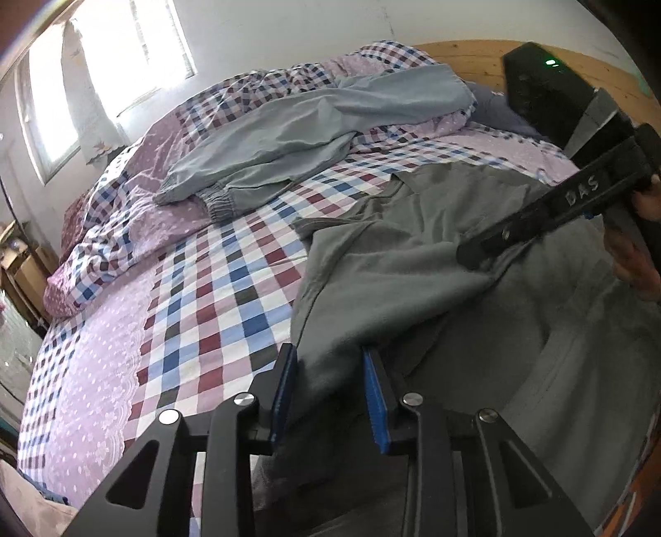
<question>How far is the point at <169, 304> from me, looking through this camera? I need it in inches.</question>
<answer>about 11.8 inches</answer>
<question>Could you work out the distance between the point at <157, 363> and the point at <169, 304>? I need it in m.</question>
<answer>about 0.103 metres</answer>
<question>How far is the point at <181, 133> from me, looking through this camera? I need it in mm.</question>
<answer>about 563 millimetres</answer>
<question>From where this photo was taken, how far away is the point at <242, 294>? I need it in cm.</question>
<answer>about 26.7 centimetres</answer>
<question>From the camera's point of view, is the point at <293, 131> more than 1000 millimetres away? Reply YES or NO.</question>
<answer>NO</answer>
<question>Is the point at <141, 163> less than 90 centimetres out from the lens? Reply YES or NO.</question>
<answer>YES</answer>
